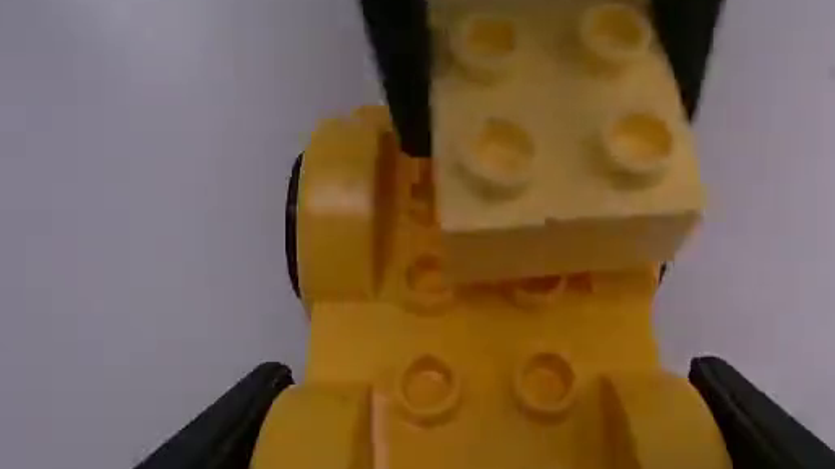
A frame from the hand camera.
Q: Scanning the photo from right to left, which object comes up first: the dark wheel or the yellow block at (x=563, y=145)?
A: the yellow block
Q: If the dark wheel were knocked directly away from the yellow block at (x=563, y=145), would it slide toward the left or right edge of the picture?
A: left
